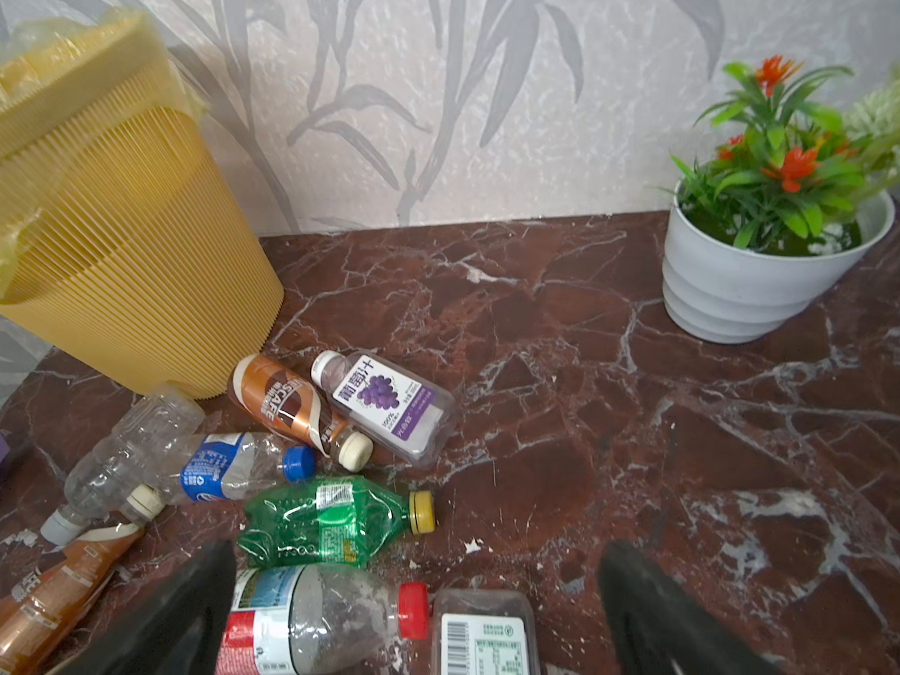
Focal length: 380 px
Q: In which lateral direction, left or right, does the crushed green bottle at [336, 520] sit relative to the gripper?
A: Left.
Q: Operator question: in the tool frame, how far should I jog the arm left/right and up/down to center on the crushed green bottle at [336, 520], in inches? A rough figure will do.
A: Left: 2 inches and down: 7 inches.
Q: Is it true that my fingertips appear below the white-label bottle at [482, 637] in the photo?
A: No.
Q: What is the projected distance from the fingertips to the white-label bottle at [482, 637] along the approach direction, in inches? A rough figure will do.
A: 3 inches.
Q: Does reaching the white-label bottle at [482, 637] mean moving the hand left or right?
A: Right.
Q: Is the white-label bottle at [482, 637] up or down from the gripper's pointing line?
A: Down.
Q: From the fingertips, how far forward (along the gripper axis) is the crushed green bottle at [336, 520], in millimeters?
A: 155 millimeters.
